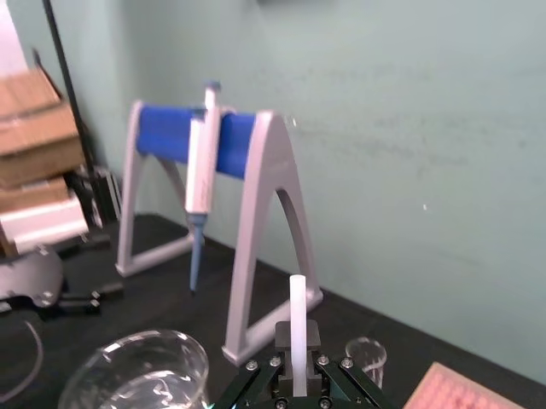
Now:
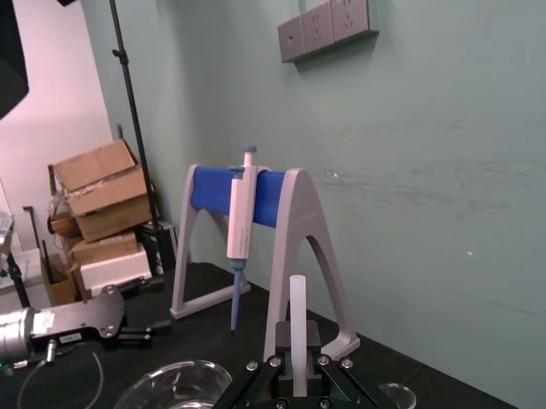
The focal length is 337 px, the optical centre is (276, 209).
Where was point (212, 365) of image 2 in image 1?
[182, 336]
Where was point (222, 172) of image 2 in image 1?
[176, 113]
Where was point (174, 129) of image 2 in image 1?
[107, 60]
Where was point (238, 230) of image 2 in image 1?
[199, 181]
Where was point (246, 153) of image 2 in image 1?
[209, 91]
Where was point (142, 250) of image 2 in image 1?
[74, 199]
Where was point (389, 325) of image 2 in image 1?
[340, 274]
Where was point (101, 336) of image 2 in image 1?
[36, 305]
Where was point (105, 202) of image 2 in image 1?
[25, 144]
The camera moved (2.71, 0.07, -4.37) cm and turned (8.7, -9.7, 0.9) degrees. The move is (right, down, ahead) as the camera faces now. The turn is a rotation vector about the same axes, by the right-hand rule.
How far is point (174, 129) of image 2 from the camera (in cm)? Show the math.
Match in image 1: (107, 60)
Lens distortion: small
Corrected for the turn = (107, 60) rotated by (-8.7, 9.7, -0.9) degrees = (178, 127)
Disparity in x = 178 - 174 = 4 px, too small to triangulate
Depth by eye ≈ 149.6 cm
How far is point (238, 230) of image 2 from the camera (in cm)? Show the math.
Match in image 1: (199, 181)
Lens distortion: small
Corrected for the turn = (199, 181) rotated by (-8.7, 9.7, -0.9) degrees = (257, 233)
Disparity in x = 257 - 238 = 19 px
Pixels from centre = 257 - 276 = -19 px
Depth = (focal length * move right - pixels from centre * move ahead) / disparity = (337 * 2.71 - (-19) * (-4.37)) / 19 = (913.27 - 83.03) / 19 = 830.24 / 19 = 43.7 cm
